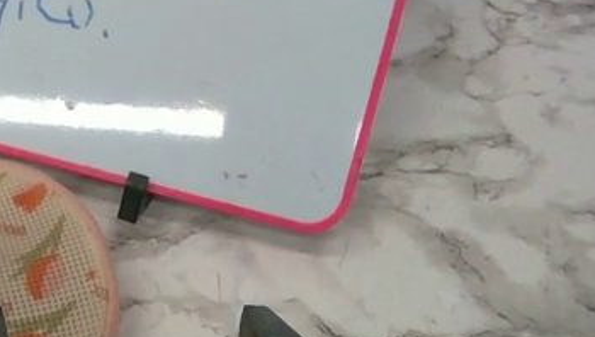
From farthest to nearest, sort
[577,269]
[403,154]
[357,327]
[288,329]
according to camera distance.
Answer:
[403,154] > [577,269] > [357,327] > [288,329]

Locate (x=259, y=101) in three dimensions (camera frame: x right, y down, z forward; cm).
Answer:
(-2.5, -4.1, 46.5)

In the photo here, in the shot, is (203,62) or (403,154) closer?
(203,62)

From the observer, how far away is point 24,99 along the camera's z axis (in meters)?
0.46

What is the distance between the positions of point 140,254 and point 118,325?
68mm

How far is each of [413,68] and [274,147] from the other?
0.16 metres

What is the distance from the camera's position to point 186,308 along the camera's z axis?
1.474 feet

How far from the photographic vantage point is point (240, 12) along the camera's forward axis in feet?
1.53

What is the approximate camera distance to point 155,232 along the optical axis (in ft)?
1.56

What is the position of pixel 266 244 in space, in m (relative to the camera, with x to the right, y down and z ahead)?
(-0.022, 0.049, 0.481)

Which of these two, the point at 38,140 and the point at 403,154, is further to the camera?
the point at 403,154

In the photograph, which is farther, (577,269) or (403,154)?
(403,154)

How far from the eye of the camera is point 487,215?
1.685 feet

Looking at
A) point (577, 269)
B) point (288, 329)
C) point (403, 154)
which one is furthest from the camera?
point (403, 154)

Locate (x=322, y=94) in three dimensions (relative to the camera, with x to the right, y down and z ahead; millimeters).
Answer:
(13, -44, 466)

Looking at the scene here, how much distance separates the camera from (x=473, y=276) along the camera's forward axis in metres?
0.49

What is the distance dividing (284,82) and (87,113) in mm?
126

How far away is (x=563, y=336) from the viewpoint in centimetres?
47.2

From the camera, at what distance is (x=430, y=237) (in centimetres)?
50.0

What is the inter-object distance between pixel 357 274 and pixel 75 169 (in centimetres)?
19.2

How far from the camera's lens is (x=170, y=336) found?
438 mm

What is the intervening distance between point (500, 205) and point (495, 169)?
0.093ft

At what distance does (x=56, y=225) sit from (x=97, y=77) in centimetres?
10.3
